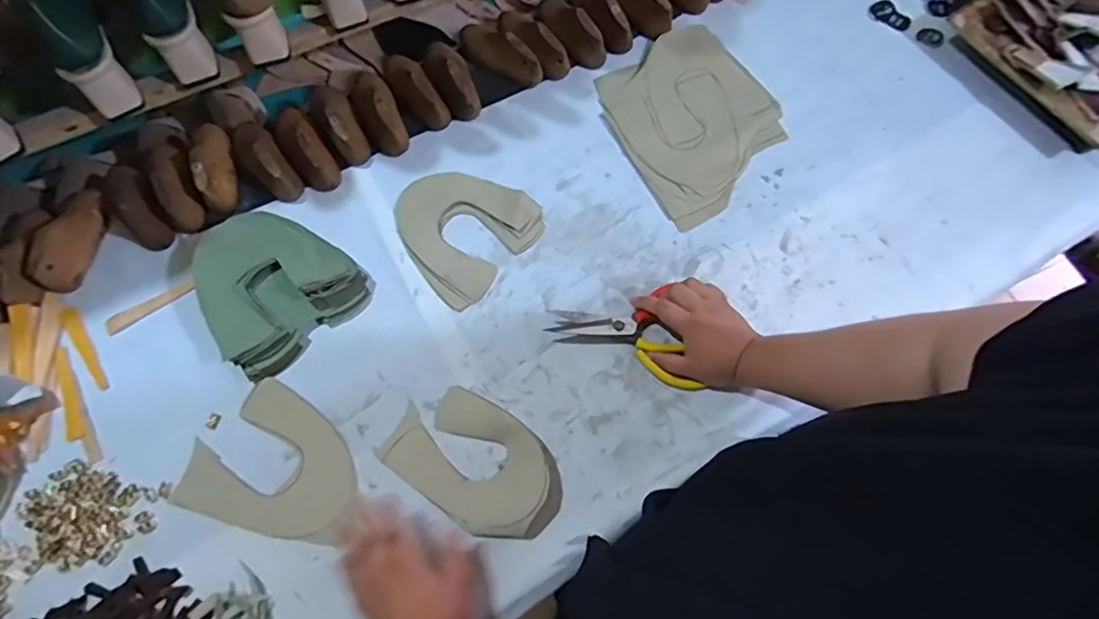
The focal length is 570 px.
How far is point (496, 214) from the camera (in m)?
0.722
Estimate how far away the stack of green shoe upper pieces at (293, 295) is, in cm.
67.6
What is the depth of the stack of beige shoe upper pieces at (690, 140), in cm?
77.9
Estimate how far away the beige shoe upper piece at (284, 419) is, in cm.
63.0
